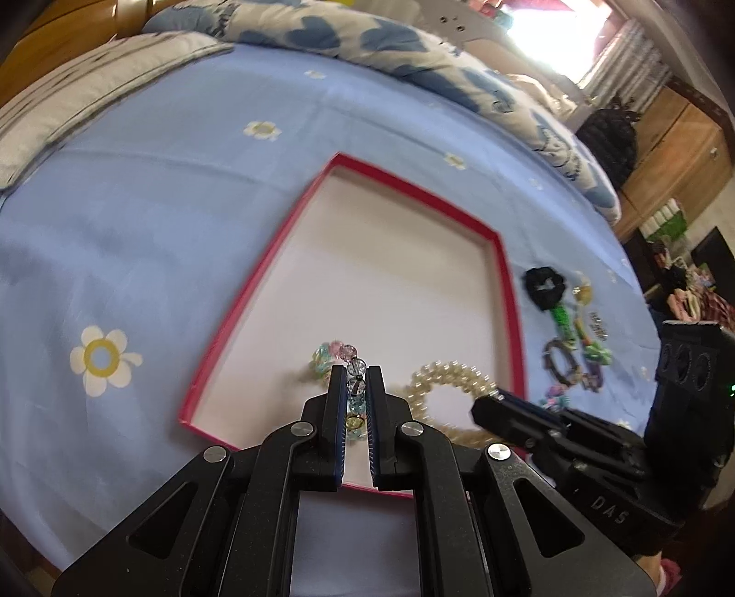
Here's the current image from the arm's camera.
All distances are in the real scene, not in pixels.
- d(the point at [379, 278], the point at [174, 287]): 15.5 cm
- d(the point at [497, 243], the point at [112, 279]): 37.4 cm
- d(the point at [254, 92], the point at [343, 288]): 38.4 cm
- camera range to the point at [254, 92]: 34.2 cm
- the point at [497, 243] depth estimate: 29.9 cm
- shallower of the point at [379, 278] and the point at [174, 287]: The point at [174, 287]
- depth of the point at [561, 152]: 70.9 cm
